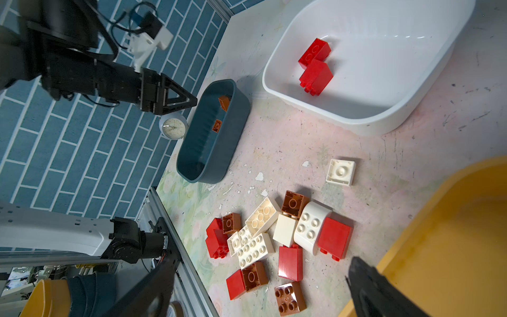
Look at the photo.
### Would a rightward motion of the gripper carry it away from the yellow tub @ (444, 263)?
nope

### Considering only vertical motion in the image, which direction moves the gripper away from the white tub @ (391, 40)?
down

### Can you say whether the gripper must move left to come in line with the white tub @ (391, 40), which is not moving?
nope

